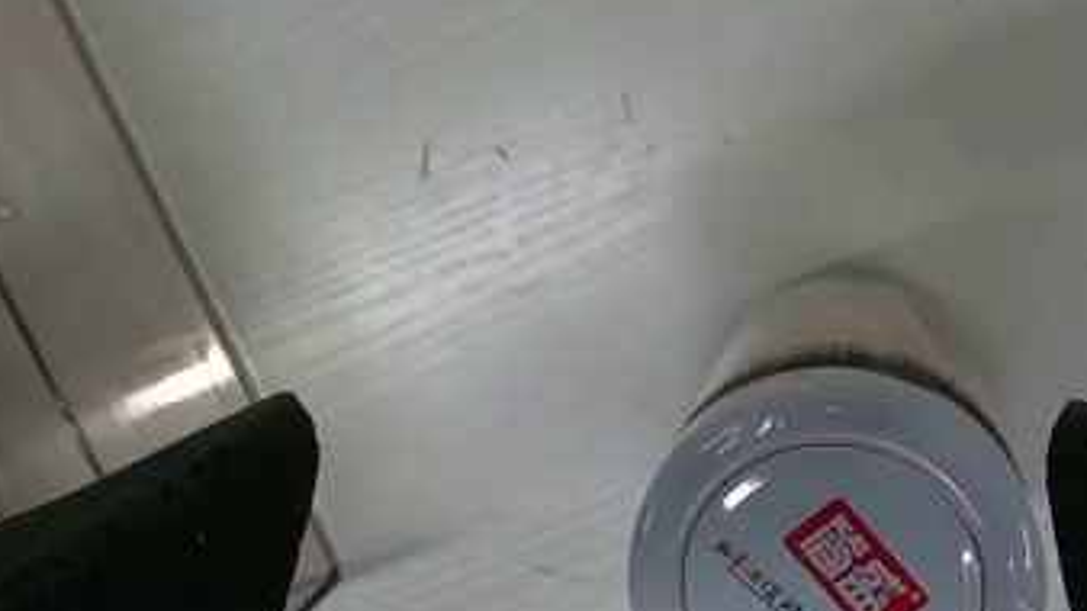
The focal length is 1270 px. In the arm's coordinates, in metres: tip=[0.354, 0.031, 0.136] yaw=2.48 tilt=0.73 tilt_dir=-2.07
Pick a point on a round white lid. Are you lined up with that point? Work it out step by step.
Round white lid: at (837, 586)
Where the gripper would land, going straight down: (787, 265)
Gap right in the image: about 0.017 m
Gap up in the image: about -0.032 m
Image right, in the arm's axes = (cos(yaw), sin(yaw)) = (cos(2.48), sin(2.48)) = (-0.789, 0.614)
Image up, in the arm's axes = (-sin(yaw), cos(yaw)) = (-0.614, -0.789)
Move = gap right * image right + gap up * image up = 0.017 * (-0.789, 0.614) + (-0.032) * (-0.614, -0.789) = (0.006, 0.036) m
New position = tip + move = (0.354, 0.031) + (0.006, 0.036) = (0.360, 0.067) m
Distance to move = sqrt(0.006^2 + 0.036^2) = 0.036 m
Lined up (within 0.02 m)? 0.036 >= 0.02, so no
